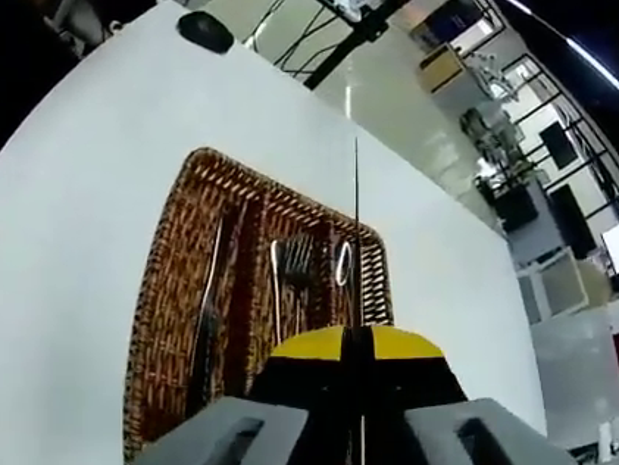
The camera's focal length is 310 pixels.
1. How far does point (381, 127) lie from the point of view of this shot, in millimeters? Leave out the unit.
2584
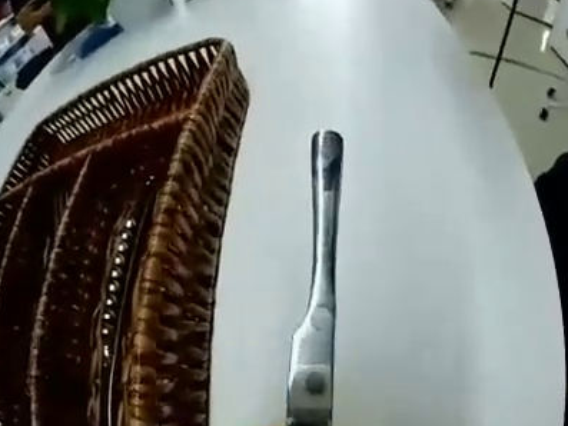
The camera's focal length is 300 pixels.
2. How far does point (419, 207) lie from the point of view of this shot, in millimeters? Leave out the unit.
151
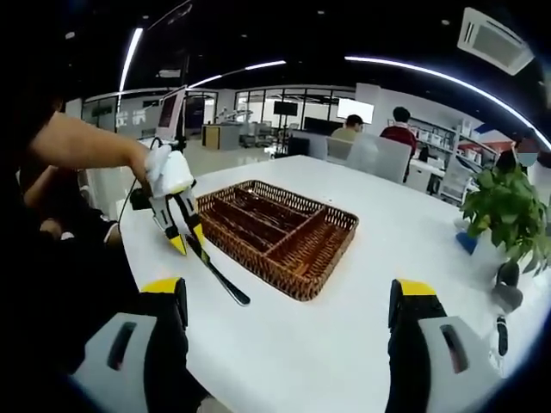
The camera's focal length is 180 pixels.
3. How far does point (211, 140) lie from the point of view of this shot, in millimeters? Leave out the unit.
4636
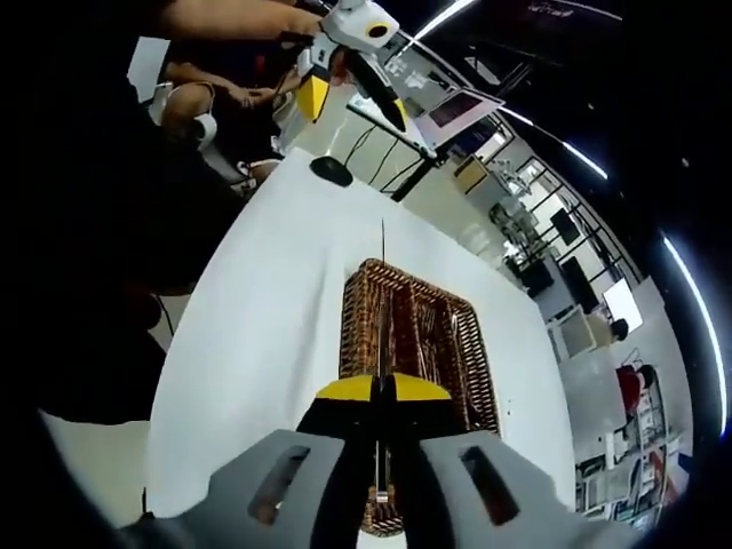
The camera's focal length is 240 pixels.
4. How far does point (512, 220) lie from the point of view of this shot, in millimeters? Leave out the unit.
4539
